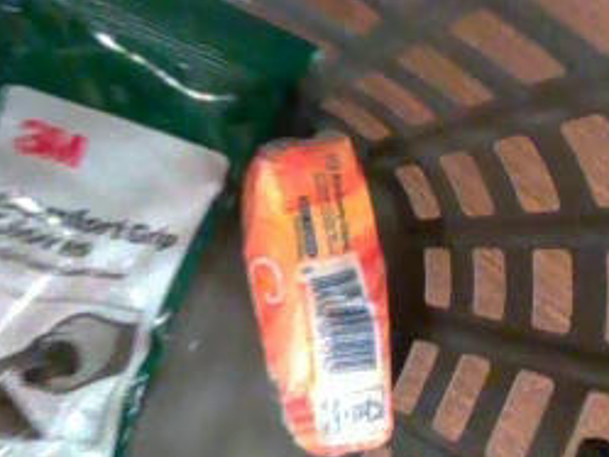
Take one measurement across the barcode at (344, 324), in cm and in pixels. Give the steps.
Actual span: about 2.4 cm
Edge pixels: (337, 269), (351, 371)
Span in the image = sqrt((351 - 337)^2 + (371 - 269)^2) = 103 px
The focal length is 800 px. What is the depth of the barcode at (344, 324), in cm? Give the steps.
Distance from the camera = focal length * actual span / span in the image = 800 * 2.4 / 103 = 18.6 cm
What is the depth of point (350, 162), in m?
0.190
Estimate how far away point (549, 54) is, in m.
0.144
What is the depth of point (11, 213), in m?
0.184
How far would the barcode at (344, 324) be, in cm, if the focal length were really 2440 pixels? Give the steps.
Distance from the camera = focal length * actual span / span in the image = 2440 * 2.4 / 103 = 56.9 cm
